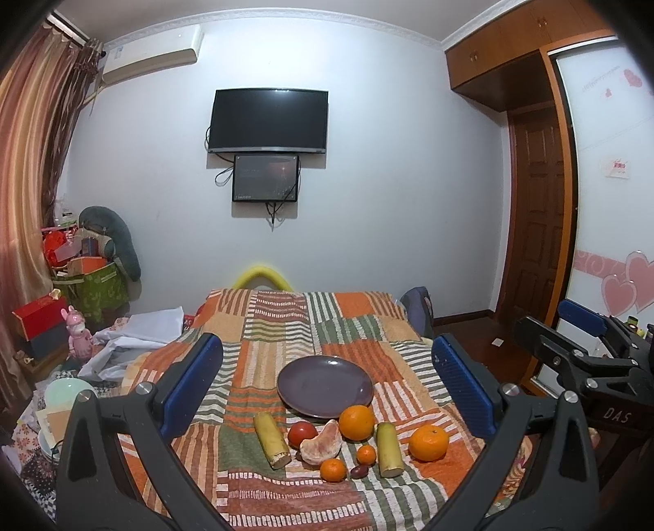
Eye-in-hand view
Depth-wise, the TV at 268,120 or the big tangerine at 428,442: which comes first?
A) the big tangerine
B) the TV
A)
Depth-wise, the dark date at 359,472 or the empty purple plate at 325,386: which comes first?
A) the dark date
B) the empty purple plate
A)
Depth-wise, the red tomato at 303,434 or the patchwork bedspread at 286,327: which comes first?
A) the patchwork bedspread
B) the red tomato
B)
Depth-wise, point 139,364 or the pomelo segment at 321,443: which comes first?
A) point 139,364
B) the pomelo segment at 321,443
B)
